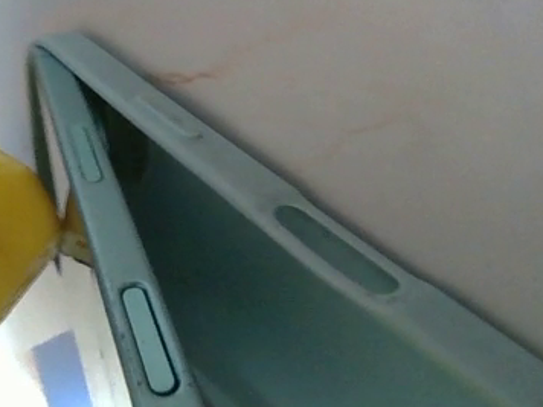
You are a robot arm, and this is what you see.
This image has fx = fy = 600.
The distance separating the teal phone case at pixel column 313, row 316 and the spot at column 523, row 217 is roughly 4 centimetres.
The distance separating the spot at column 504, row 98 and the spot at column 229, row 101 is roughly 5 centimetres.
The distance separating the spot at column 333, row 105 and the spot at column 266, row 211 is roughly 2 centimetres.
The distance separating the spot at column 249, row 293 and the spot at column 499, row 273 is roughly 5 centimetres.
The teal phone case at pixel column 313, row 316 is at a depth of 10 centimetres.
Comparing the spot at column 504, row 98 with the spot at column 266, row 211, the object at greater depth is the spot at column 266, row 211.
Looking through the camera, the spot at column 499, row 273 is about 7 centimetres away.
The spot at column 333, row 105 lies at roughly 9 centimetres from the camera.
